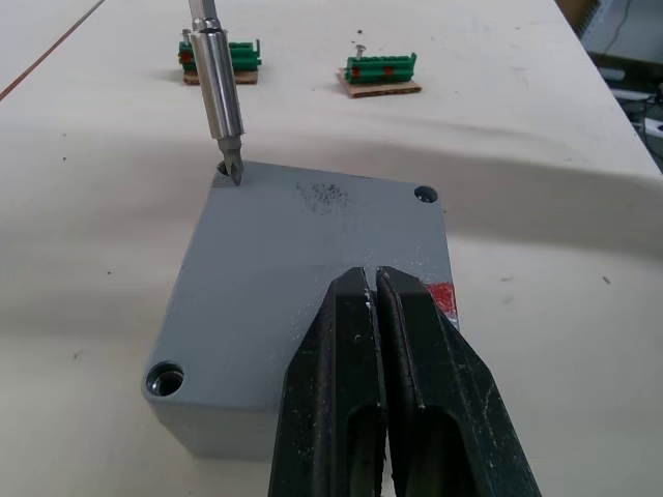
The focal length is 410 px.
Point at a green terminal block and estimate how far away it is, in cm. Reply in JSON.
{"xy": [365, 69], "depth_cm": 25.9}
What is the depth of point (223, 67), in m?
0.107
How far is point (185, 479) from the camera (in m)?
0.116
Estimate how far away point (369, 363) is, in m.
0.065
